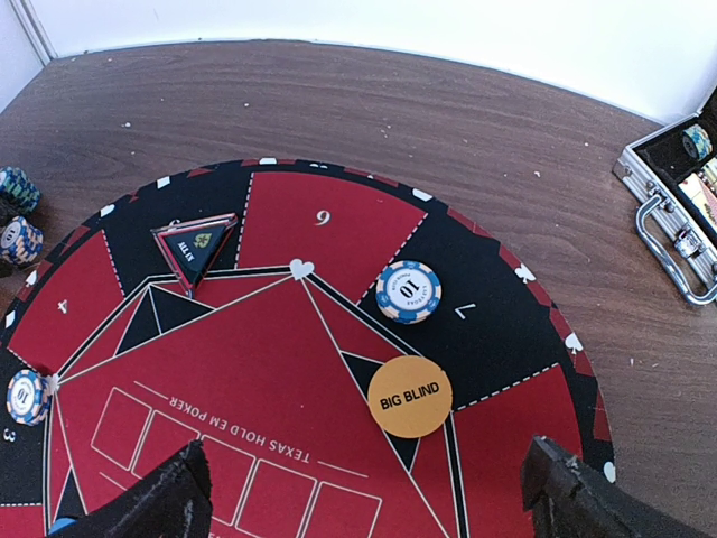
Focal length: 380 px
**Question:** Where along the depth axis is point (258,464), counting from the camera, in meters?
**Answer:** 0.189 m

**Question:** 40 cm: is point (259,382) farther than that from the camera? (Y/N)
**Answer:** N

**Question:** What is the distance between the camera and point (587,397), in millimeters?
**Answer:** 206 mm

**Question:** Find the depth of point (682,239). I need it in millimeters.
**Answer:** 243 mm

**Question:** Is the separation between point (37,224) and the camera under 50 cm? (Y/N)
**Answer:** Y

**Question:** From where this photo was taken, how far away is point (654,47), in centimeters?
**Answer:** 30.1 cm

